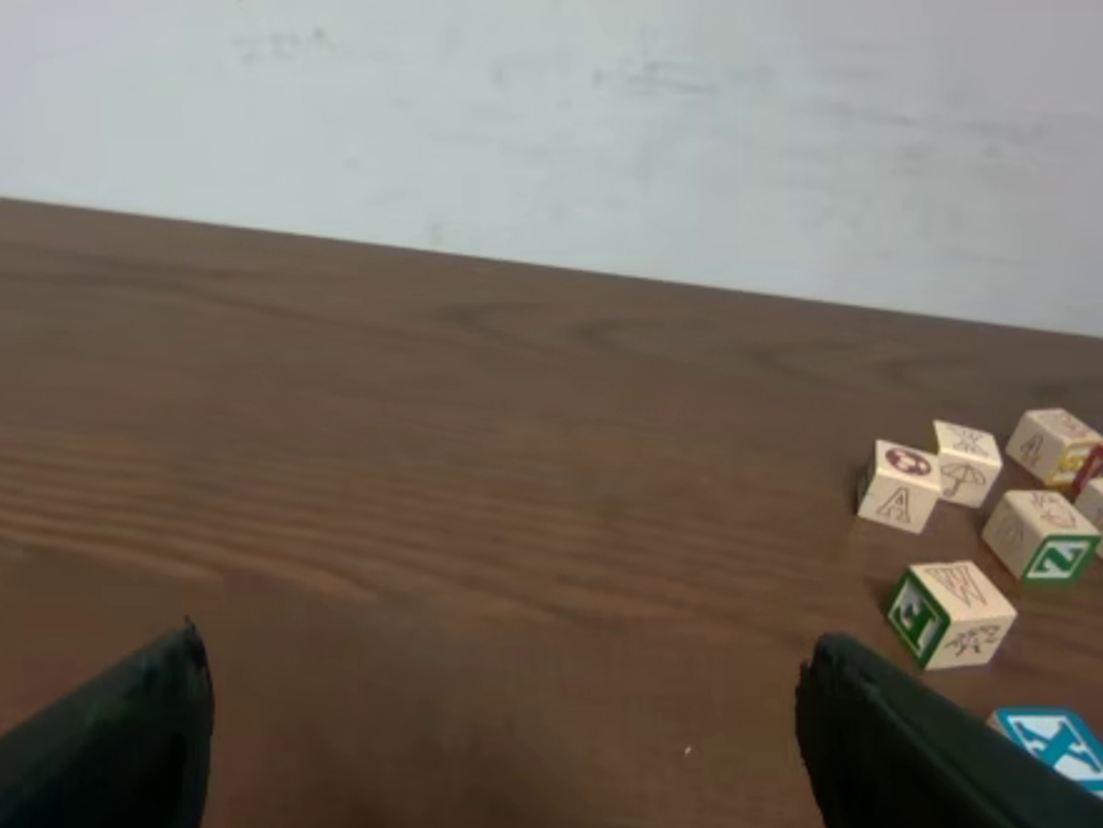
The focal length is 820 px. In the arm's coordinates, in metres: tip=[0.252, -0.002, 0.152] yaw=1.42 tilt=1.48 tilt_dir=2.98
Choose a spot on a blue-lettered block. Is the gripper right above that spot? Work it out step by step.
Blue-lettered block: at (1049, 731)
Where the gripper would land: below the image
Offset right in the image ≈ 0.197 m
Offset up in the image ≈ 0.103 m
Image right, in the arm's axes = (cos(yaw), sin(yaw)) = (cos(1.42), sin(1.42)) = (0.150, 0.989)
Image up, in the arm's axes = (-sin(yaw), cos(yaw)) = (-0.989, 0.150)
Move = offset right × image right + offset up × image up = 0.197 × (0.150, 0.989) + 0.103 × (-0.989, 0.150) = (-0.072, 0.210) m
New position = tip + move = (0.252, -0.002) + (-0.072, 0.210) = (0.180, 0.208) m
Distance to move = √((-0.072)² + 0.210²) = 0.222 m
Lined up (within 0.02 m)? 0.222 ≥ 0.02, so no
